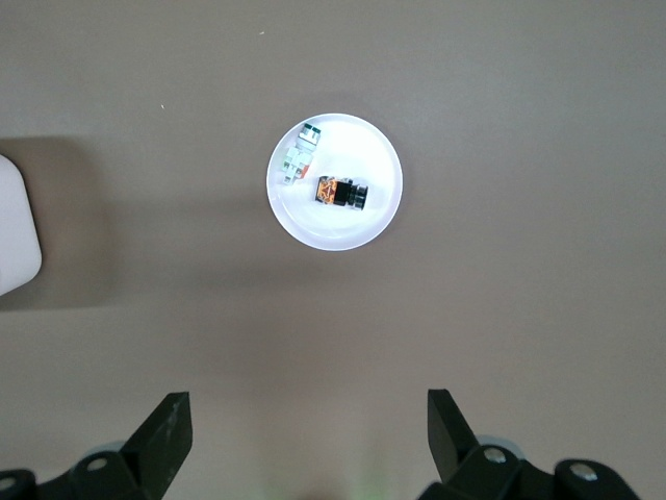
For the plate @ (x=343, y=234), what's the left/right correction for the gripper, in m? right 0.026 m
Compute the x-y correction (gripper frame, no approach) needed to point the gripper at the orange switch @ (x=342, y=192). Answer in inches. right 0.9 in, up 3.7 in
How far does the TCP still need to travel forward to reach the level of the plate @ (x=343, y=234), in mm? 416 mm
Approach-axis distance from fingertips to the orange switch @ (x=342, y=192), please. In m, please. 0.386 m
